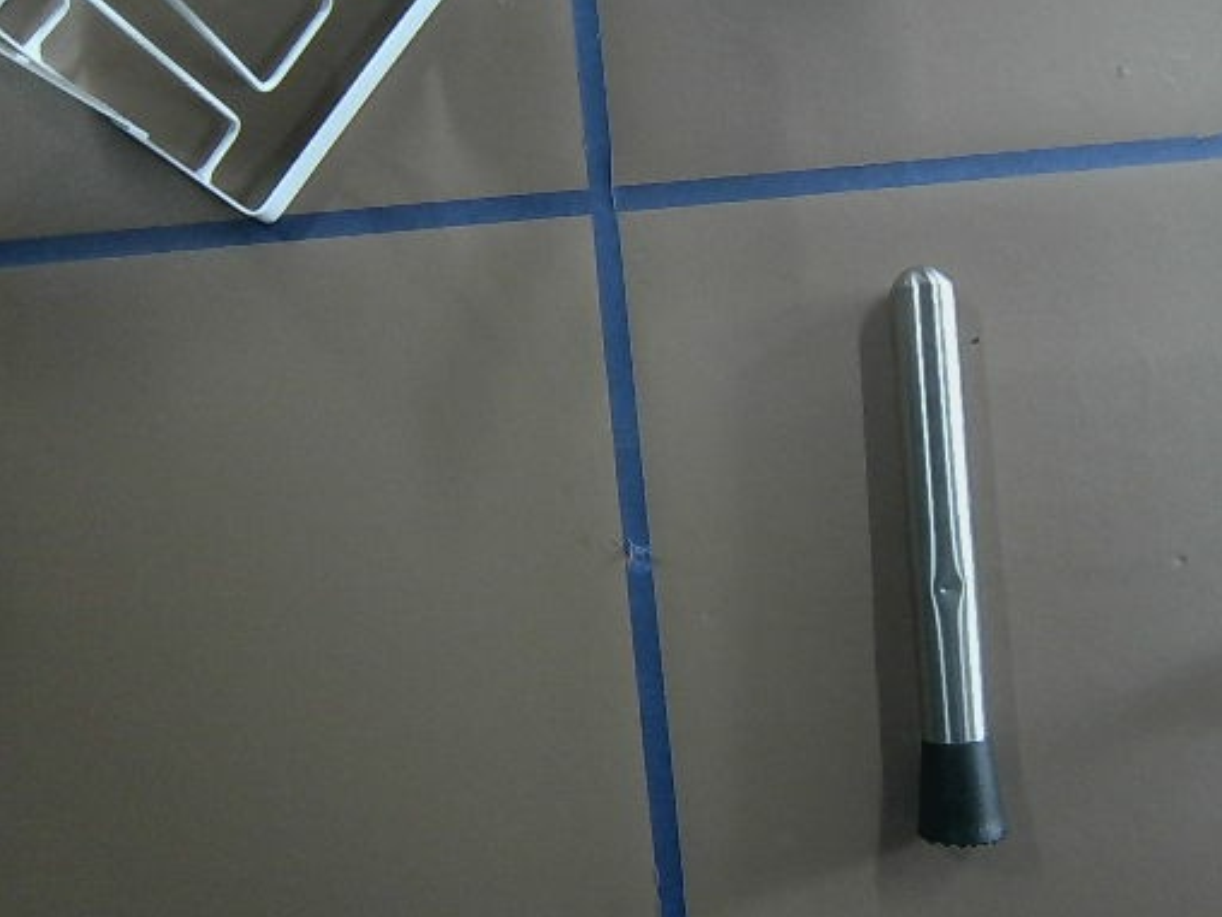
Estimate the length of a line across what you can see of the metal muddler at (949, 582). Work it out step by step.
Physical size ~ 20.6 cm
Opposite edges: (934, 269), (963, 844)
Size in pixels = sqrt((963 - 934)**2 + (844 - 269)**2) = 576 px
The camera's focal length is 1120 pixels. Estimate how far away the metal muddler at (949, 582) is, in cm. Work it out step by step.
Depth = focal length * physical size / size in pixels = 1120 * 20.6 / 576 = 40.1 cm
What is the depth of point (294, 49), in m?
0.411
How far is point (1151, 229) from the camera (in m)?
0.437
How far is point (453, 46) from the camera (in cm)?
42.2
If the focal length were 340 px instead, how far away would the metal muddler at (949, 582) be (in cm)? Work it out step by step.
Depth = focal length * physical size / size in pixels = 340 * 20.6 / 576 = 12.2 cm
